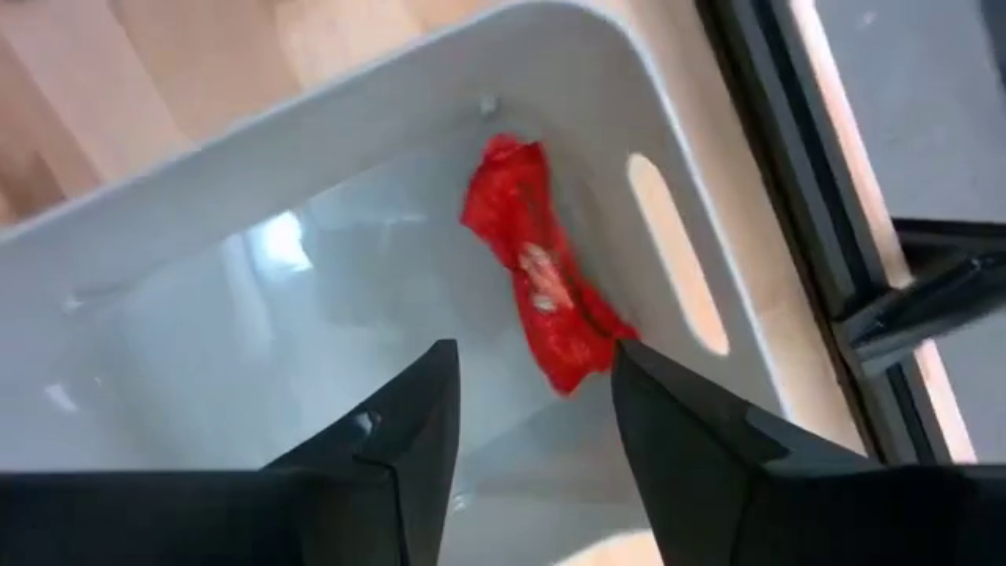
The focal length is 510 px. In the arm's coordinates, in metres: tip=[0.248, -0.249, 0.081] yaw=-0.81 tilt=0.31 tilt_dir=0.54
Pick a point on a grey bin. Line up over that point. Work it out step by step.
Grey bin: pixel (231, 290)
Spot straight below the gripper: (517, 322)
Error right in the image ≈ -0.100 m
Error up in the image ≈ 0.011 m
Image right, in the arm's axes = (cos(yaw), sin(yaw)) = (cos(-0.81), sin(-0.81)) = (0.689, -0.724)
Image up, in the arm's axes = (-sin(yaw), cos(yaw)) = (0.724, 0.689)
Move = error right × image right + error up × image up = -0.100 × (0.689, -0.724) + 0.011 × (0.724, 0.689) = (-0.061, 0.080) m
Target = tip + move = (0.248, -0.249) + (-0.061, 0.080) = (0.187, -0.169) m
Length of the move = √((-0.061)² + 0.080²) = 0.101 m
Lined up to begin with (within 0.02 m)? 0.101 ≥ 0.02, so no
